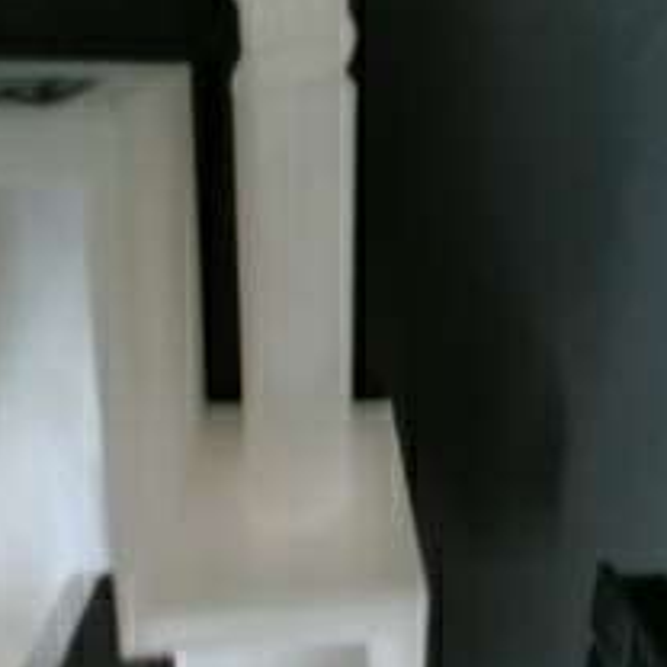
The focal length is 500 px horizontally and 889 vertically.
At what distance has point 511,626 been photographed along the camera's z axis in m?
0.095

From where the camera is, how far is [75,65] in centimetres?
7.2

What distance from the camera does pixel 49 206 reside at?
0.074 meters

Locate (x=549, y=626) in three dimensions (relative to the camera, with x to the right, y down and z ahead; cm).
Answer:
(4.1, 3.1, 9.5)

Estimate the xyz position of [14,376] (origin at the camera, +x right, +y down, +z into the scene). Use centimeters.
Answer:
(-4.9, 0.4, 7.9)

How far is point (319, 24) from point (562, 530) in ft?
0.224

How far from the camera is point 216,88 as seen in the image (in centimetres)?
7.3

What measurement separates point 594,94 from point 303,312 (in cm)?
4.9

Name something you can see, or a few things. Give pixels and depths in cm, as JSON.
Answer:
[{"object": "block", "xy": [287, 514], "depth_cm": 6.5}, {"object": "long white bar", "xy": [293, 177], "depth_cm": 5.8}]

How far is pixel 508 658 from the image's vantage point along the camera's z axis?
96 mm

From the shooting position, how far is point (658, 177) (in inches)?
3.09

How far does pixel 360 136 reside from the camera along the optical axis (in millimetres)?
75

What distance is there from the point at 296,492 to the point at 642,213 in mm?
60

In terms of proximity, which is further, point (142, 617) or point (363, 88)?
point (363, 88)

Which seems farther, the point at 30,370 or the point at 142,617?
the point at 30,370

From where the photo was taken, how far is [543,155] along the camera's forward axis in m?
0.077

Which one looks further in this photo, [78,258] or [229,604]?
[78,258]

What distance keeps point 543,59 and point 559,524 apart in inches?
1.82
